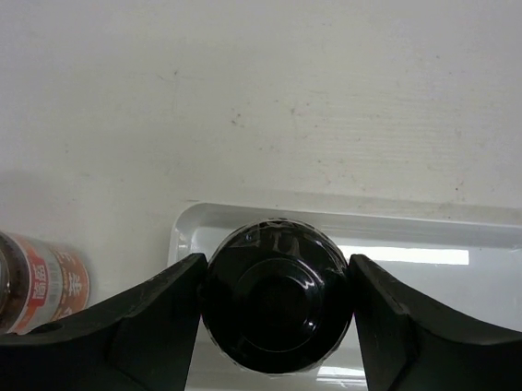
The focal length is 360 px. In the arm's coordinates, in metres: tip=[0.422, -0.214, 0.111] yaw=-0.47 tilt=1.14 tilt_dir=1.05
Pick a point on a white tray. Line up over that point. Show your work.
White tray: pixel (461, 238)
Going straight down, the gripper lands at: (276, 262)
Offset right in the image ≈ 0.133 m
Offset up in the image ≈ 0.029 m
Image right, in the arm's axes = (cos(yaw), sin(yaw)) = (cos(-0.47), sin(-0.47)) = (0.892, -0.453)
Image up, in the arm's axes = (-sin(yaw), cos(yaw)) = (0.453, 0.892)
Move = offset right × image right + offset up × image up = 0.133 × (0.892, -0.453) + 0.029 × (0.453, 0.892) = (0.132, -0.034) m
Target = tip + move = (0.422, -0.214) + (0.132, -0.034) = (0.554, -0.248) m
Distance to move = √(0.132² + (-0.034)²) = 0.136 m
Lined up to begin with (within 0.02 m)? 0.136 ≥ 0.02, so no
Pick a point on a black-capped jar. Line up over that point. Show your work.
Black-capped jar: pixel (277, 295)
Going straight down, the gripper lands at: (276, 262)
Offset right in the image ≈ -0.001 m
Offset up in the image ≈ -0.015 m
Image right, in the arm's axes = (cos(yaw), sin(yaw)) = (cos(-0.47), sin(-0.47)) = (0.892, -0.453)
Image up, in the arm's axes = (-sin(yaw), cos(yaw)) = (0.453, 0.892)
Move = offset right × image right + offset up × image up = -0.001 × (0.892, -0.453) + (-0.015) × (0.453, 0.892) = (-0.008, -0.013) m
Target = tip + move = (0.422, -0.214) + (-0.008, -0.013) = (0.414, -0.227) m
Distance to move = √((-0.008)² + (-0.013)²) = 0.015 m
Lined up to begin with (within 0.02 m)? 0.015 < 0.02, so yes
